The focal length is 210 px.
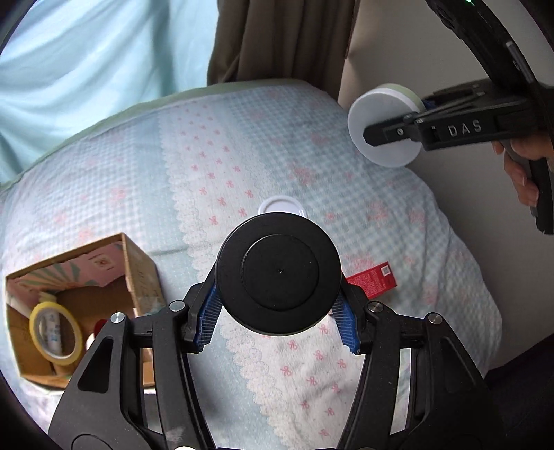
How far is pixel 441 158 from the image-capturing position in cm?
47.0

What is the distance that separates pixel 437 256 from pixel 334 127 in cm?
38.1

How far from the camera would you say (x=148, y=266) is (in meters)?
0.24

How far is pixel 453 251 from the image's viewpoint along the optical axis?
334 mm

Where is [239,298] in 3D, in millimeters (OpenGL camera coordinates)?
(-14, -32, -75)

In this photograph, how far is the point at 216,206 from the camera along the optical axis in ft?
1.09

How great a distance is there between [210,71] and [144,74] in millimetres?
277

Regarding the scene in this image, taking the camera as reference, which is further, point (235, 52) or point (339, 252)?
point (235, 52)

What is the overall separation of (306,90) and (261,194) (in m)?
0.43

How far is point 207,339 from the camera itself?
7.3 centimetres

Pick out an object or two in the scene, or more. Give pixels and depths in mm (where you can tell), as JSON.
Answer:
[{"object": "cardboard box", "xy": [142, 266], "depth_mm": 213}, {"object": "wall", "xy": [450, 207], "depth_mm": 486}, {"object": "yellow tape roll", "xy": [55, 333]}]

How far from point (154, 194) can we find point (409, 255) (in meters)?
0.46

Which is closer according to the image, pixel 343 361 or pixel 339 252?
pixel 343 361

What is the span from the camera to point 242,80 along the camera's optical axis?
61.1 centimetres

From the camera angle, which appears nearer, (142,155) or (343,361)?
(343,361)

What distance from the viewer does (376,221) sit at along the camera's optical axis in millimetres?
352

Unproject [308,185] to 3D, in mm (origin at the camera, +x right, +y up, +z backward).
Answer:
(55, 49, -377)

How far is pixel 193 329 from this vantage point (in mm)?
66
